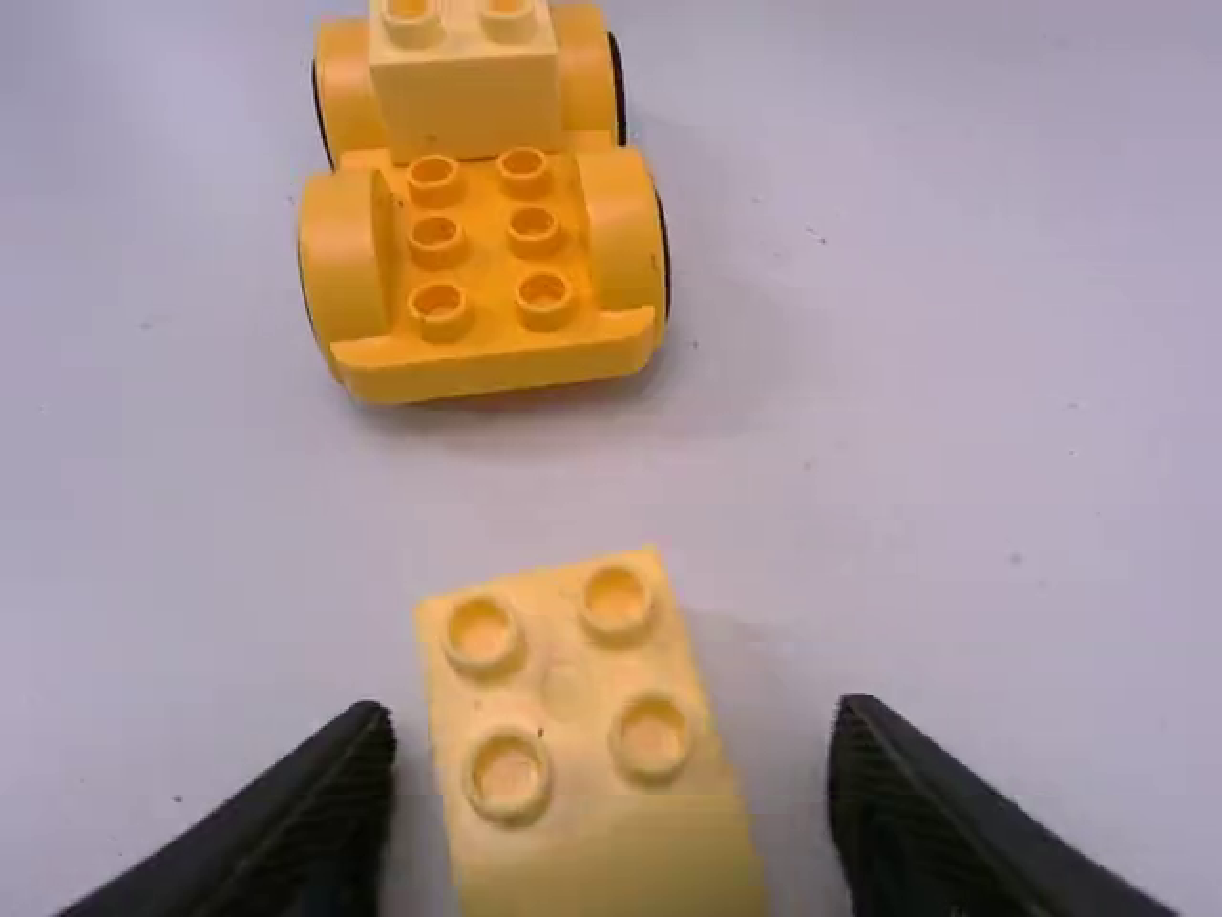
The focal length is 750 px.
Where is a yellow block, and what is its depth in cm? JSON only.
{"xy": [592, 797], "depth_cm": 8.0}
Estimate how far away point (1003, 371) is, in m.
0.140
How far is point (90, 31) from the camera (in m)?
0.198
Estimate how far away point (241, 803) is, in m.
0.067
